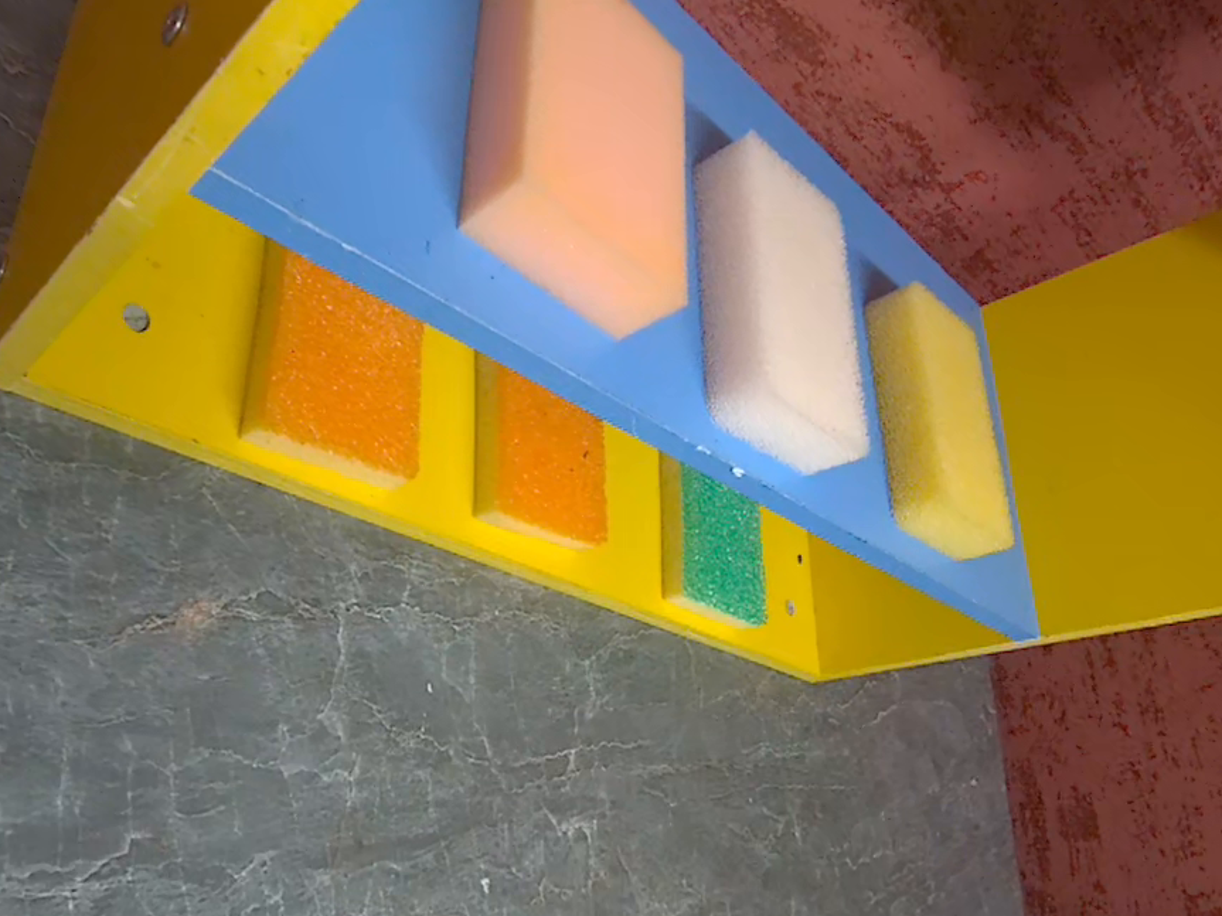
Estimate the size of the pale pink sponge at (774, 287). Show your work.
Actual span ~ 12.0 cm
Edges: (758, 138), (794, 467)
Apparent span = sqrt((794 - 758)**2 + (467 - 138)**2) = 331 px
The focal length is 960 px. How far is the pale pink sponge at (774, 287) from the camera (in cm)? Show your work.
Distance = focal length * actual span / apparent span = 960 * 12.0 / 331 = 34.8 cm
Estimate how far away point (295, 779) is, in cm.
35.6
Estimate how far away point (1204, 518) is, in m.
0.48
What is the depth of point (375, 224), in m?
0.26
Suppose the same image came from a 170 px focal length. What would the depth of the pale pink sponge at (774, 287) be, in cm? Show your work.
Distance = focal length * actual span / apparent span = 170 * 12.0 / 331 = 6.2 cm
